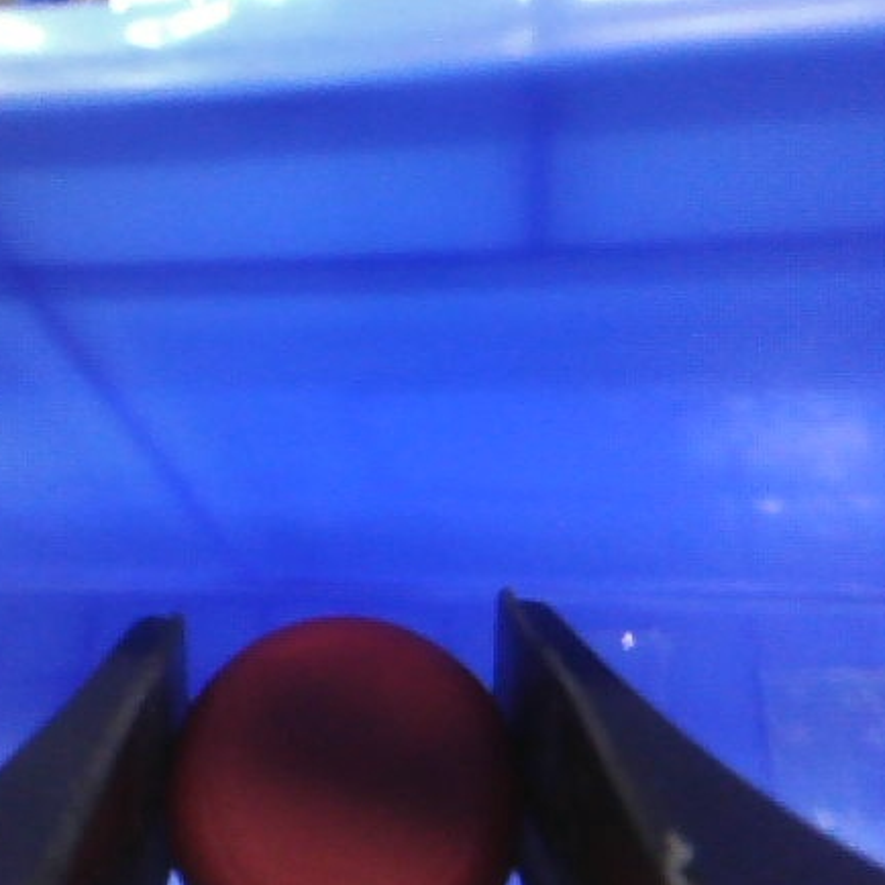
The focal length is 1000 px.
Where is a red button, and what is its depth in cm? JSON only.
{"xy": [349, 796], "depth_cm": 9.9}
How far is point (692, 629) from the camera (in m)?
0.22
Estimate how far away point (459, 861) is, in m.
0.10
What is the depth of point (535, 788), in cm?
9.9
